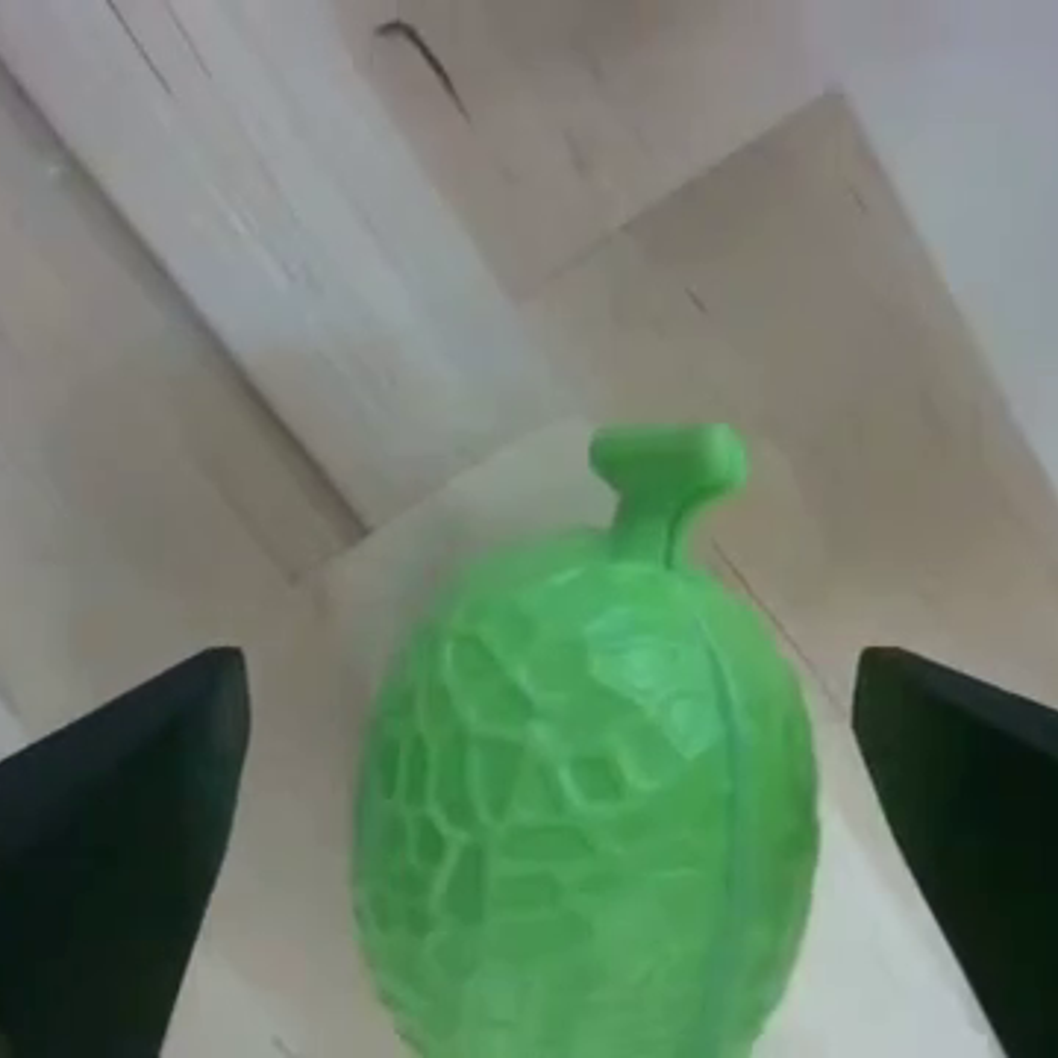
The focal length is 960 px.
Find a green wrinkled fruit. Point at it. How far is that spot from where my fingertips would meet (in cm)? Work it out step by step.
Where the fingertips would meet: at (584, 689), depth: about 10.9 cm
Green wrinkled fruit: at (589, 836), depth: about 8.3 cm
Forward = object depth - fingertip depth = 8.3 - 10.9 = -2.6 cm
Right of the fingertips: about -0.2 cm
Down from the fingertips: about 0.8 cm
Total distance = sqrt(forward^2 + right^2 + down^2) = sqrt((-2.6)^2 + (-0.2)^2 + 0.8^2) = 2.7 cm
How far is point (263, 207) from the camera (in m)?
0.11
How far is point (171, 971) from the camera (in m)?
0.09
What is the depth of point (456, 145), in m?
0.11
